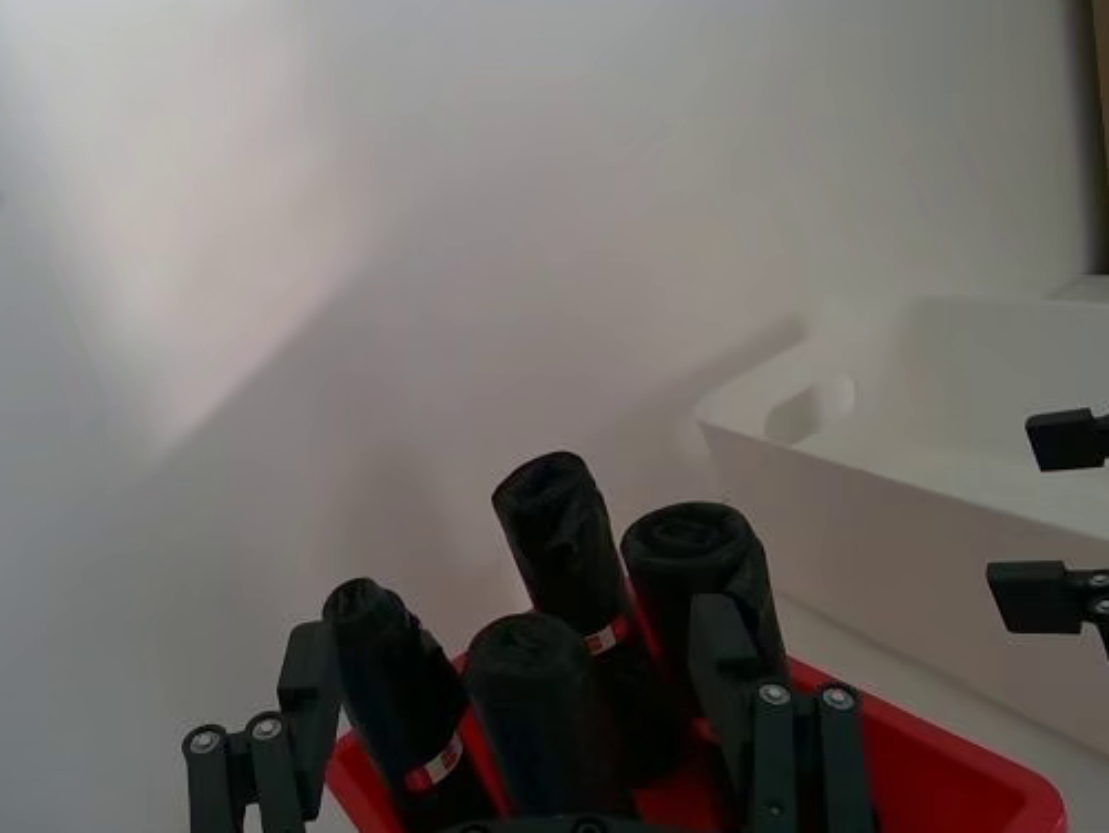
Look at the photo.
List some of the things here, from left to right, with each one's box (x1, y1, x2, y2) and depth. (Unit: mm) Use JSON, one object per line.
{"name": "black plastic bag roll", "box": [465, 611, 635, 815], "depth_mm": 251}
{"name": "black plastic bag roll", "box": [491, 452, 684, 784], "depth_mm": 359}

